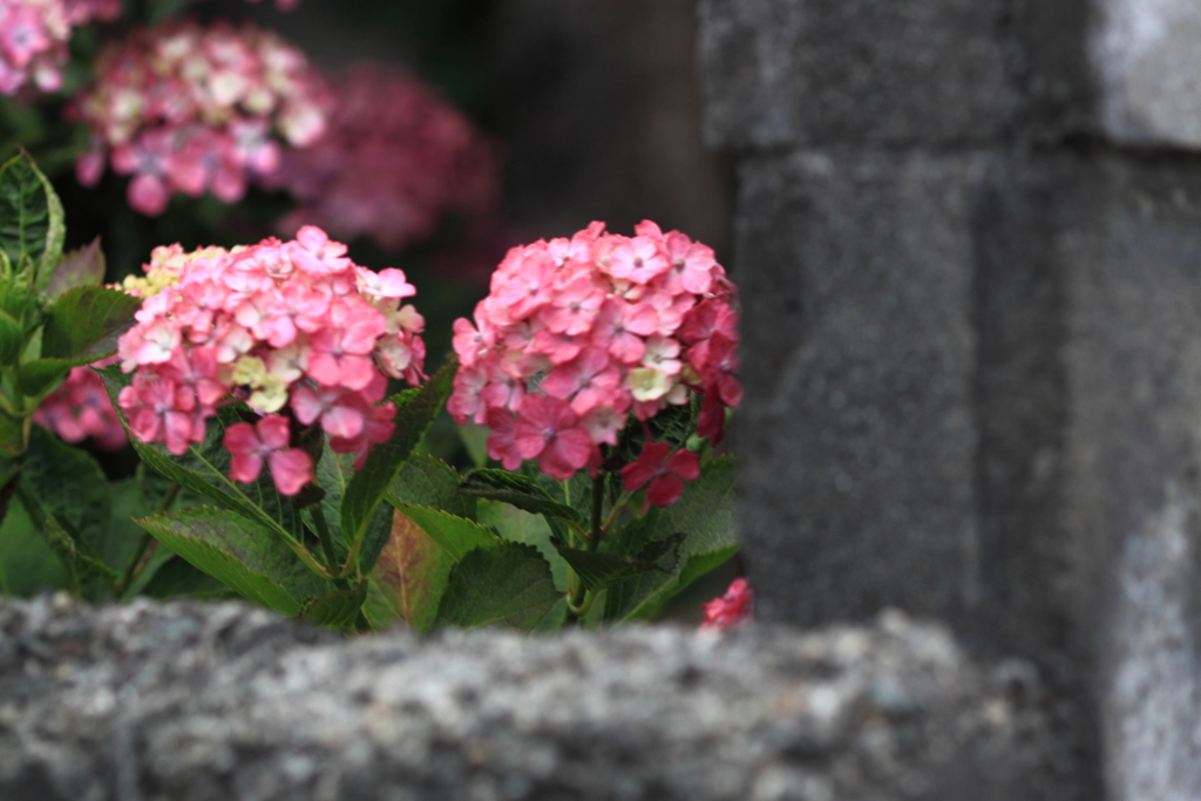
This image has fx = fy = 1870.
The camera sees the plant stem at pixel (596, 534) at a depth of 916 mm.
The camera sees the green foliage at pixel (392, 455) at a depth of 861 mm.
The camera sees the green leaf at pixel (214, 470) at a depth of 899 mm.
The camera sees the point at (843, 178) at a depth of 762 mm.
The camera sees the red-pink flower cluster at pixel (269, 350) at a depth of 849 mm.
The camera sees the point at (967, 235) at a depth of 742 mm.
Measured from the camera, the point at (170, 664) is 798 mm away.
